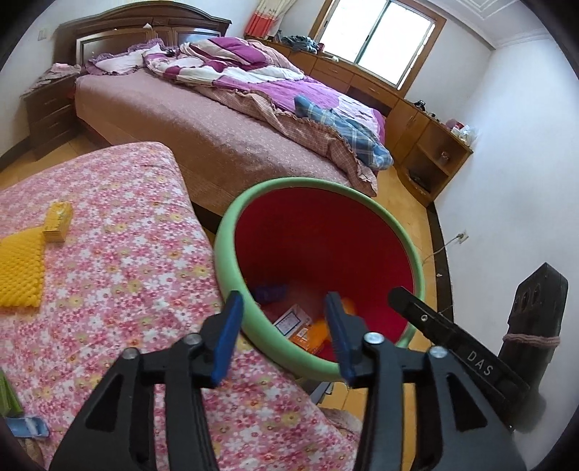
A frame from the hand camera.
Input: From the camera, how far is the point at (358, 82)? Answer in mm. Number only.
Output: 2141
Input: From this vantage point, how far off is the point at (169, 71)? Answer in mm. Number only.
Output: 805
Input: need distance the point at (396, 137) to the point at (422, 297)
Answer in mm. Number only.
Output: 2625
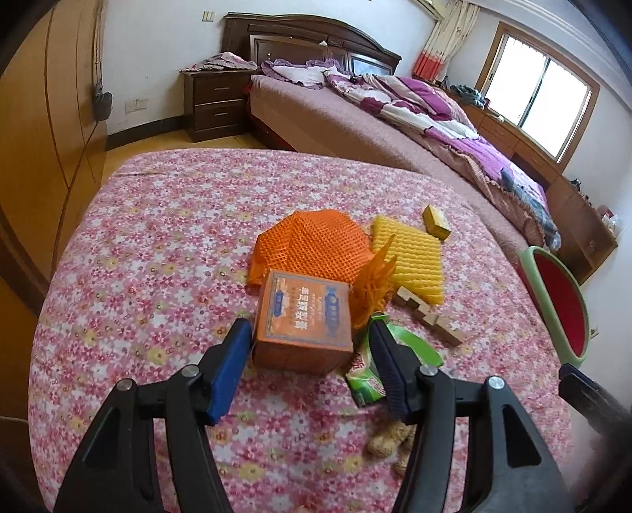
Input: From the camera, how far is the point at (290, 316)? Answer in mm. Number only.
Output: 117
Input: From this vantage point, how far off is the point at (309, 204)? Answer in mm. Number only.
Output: 254
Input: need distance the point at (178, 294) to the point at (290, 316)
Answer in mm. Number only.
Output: 95
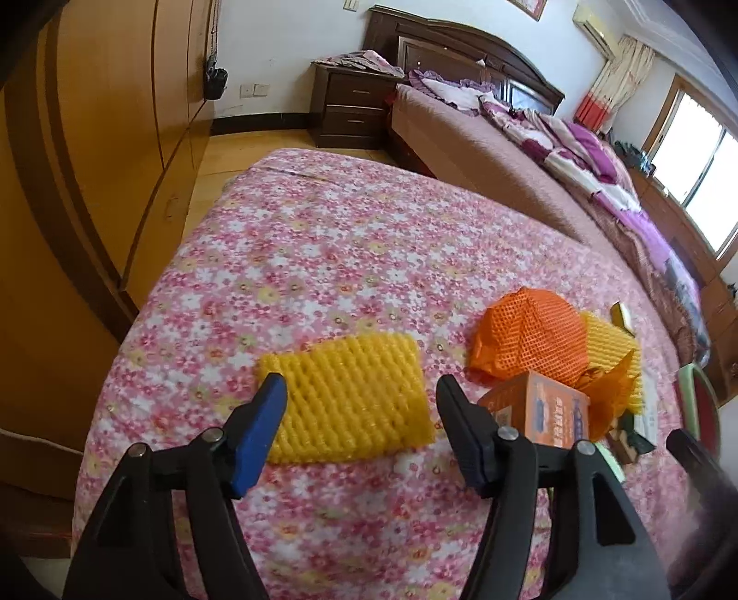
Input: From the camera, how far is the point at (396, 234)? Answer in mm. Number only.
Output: 217
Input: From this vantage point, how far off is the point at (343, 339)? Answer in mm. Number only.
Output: 137
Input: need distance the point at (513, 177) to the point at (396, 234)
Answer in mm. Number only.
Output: 860
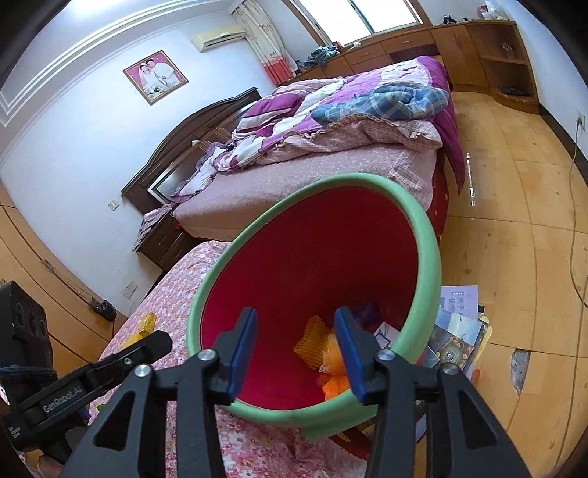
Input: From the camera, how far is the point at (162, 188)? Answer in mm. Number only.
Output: 1816
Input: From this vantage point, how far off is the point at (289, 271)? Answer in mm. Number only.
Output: 320
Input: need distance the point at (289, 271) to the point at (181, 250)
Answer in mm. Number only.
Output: 1787
